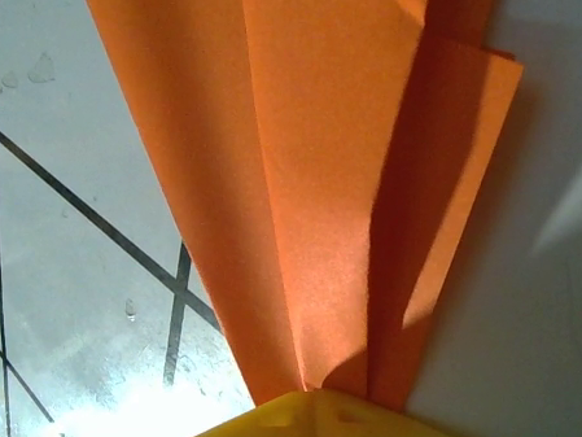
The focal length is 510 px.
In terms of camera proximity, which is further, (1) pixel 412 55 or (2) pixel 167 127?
(2) pixel 167 127

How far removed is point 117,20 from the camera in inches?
3.93

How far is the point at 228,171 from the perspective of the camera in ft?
0.305

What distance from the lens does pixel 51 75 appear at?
133mm

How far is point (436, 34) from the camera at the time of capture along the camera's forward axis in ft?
0.204

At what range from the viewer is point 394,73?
2.58 inches

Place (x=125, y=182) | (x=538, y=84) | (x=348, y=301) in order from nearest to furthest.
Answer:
(x=538, y=84)
(x=348, y=301)
(x=125, y=182)

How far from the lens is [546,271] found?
0.062 m

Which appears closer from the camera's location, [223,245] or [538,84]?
[538,84]

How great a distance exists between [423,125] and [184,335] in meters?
0.078

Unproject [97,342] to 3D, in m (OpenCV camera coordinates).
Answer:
(-0.057, 0.037, 0.150)

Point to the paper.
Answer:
(318,148)

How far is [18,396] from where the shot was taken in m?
0.212

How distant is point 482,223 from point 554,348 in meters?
0.018

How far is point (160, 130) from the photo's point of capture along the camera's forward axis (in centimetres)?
10.0

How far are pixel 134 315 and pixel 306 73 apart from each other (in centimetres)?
8.6

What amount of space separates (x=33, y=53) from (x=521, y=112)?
0.126 meters

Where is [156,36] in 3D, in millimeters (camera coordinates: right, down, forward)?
(-25, -33, 96)
